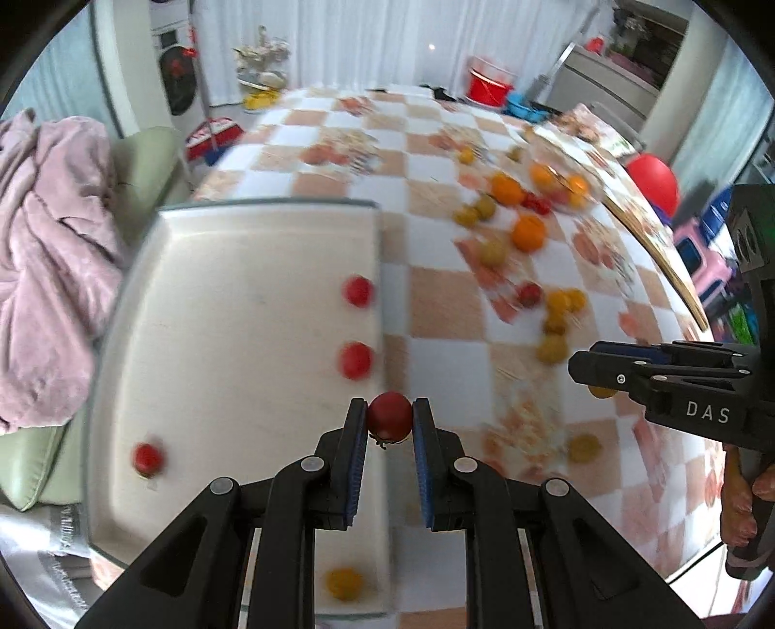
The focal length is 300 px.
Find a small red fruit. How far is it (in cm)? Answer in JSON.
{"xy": [356, 354], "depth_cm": 18.8}
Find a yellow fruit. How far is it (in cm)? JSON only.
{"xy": [343, 581], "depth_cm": 12.4}
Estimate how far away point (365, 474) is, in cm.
17.1
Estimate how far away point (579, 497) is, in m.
0.058
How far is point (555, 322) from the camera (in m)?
0.220
